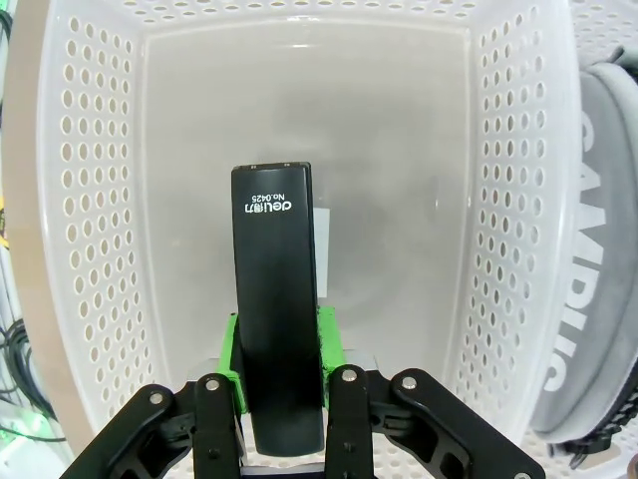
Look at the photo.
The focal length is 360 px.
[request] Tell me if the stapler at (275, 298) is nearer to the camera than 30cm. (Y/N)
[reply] Y
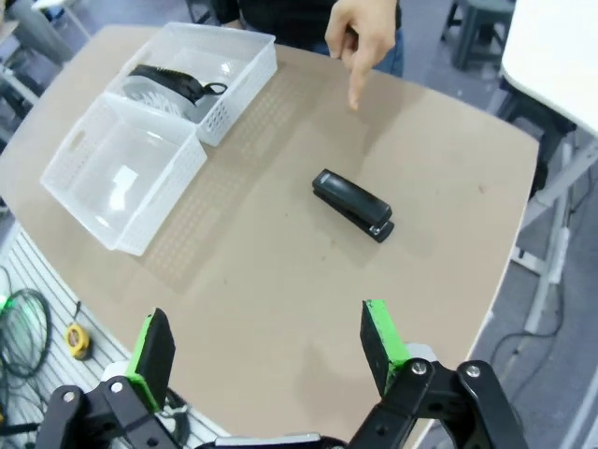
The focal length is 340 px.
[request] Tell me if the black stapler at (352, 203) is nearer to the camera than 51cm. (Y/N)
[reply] Y
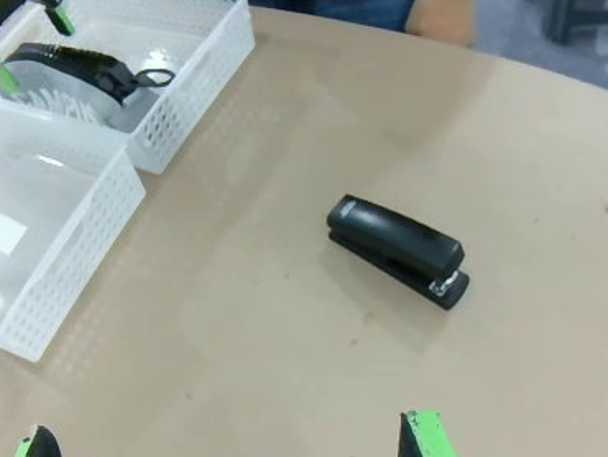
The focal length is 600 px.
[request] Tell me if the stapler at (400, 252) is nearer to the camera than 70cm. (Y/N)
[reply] Y
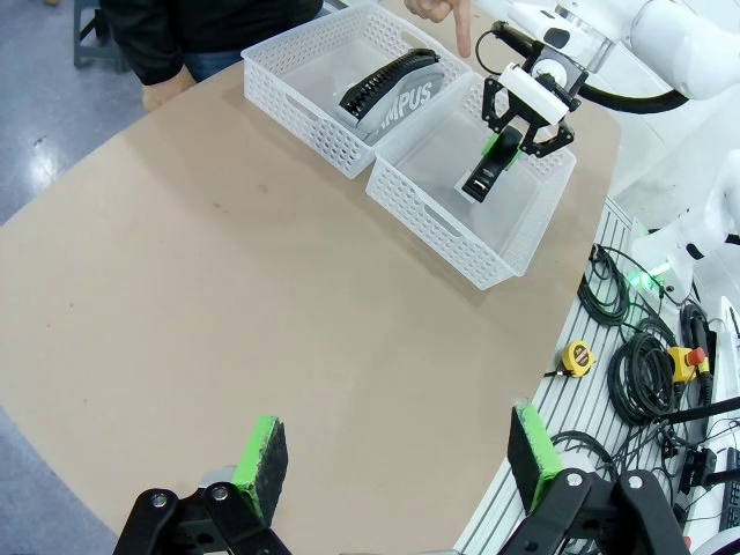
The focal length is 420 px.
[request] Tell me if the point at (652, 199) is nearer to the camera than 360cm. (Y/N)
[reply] Y
